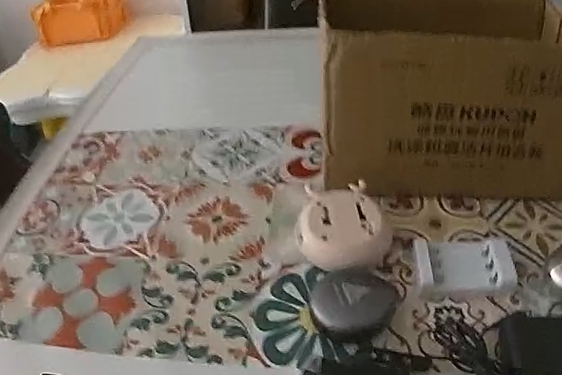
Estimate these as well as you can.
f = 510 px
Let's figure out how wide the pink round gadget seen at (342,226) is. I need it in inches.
About 2.5in, judging by the image.
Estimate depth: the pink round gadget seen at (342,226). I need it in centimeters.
36.6cm or so.
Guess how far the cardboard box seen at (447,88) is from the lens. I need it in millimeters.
I'd estimate 355mm.
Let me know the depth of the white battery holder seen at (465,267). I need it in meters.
Around 0.366m.
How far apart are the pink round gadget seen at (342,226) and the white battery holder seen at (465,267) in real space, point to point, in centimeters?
Around 10.0cm.
